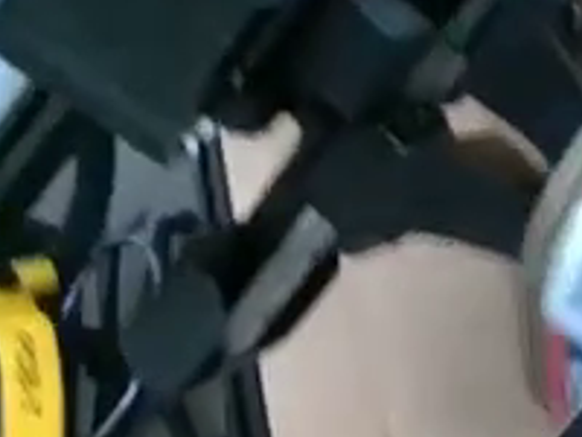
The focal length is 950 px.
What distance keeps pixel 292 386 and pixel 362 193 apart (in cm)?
14.5

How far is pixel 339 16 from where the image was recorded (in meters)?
0.178

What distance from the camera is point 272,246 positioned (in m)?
0.217

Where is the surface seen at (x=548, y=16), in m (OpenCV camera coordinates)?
(0.047, -0.038, 0.173)

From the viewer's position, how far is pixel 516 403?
9.46 inches

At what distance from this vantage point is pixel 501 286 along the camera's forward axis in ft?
0.853

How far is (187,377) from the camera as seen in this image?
0.717ft

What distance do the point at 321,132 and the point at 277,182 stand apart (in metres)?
0.021

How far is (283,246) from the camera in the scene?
8.48 inches

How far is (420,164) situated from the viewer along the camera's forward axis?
0.619 feet

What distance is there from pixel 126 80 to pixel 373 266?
168 millimetres

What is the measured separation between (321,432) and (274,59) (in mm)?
156

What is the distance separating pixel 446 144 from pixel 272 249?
0.157 ft

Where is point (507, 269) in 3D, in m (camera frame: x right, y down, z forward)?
(0.060, 0.014, 0.260)

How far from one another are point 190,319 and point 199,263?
12mm

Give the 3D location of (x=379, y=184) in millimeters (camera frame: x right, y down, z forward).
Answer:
(18, -7, 194)

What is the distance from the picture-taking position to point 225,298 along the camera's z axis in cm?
21.4

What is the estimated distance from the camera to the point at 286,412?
1.064ft
